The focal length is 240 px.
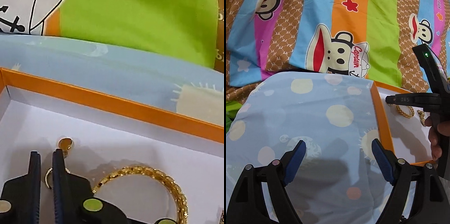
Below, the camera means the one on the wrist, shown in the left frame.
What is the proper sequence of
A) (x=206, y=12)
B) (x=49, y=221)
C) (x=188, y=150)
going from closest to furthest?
(x=49, y=221), (x=188, y=150), (x=206, y=12)

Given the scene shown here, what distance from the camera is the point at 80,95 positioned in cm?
12.8

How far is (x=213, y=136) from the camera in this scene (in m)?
0.13

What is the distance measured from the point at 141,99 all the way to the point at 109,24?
8.3 cm

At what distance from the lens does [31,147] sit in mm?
131

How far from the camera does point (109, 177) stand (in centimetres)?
12.9

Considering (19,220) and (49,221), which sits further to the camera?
(49,221)

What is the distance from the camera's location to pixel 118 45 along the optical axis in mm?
205

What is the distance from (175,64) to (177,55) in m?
0.02

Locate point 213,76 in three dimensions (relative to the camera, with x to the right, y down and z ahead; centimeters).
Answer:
(8.9, -2.9, 19.4)

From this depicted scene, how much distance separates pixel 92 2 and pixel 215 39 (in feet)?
0.38

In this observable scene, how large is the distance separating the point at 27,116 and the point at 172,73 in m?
0.11

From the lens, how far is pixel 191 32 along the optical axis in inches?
7.85

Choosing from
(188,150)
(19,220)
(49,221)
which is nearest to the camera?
(19,220)

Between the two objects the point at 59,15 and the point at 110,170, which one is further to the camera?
the point at 59,15

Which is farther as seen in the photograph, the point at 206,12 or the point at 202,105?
the point at 206,12

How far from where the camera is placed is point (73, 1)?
19.6 centimetres

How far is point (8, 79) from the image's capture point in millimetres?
126

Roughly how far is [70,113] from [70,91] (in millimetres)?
19

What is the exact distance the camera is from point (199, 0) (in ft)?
0.60

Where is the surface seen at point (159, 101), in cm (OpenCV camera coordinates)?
(3.2, -0.7, 16.0)

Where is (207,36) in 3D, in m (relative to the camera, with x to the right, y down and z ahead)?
(0.088, -0.063, 0.195)

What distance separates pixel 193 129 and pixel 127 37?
10.9cm
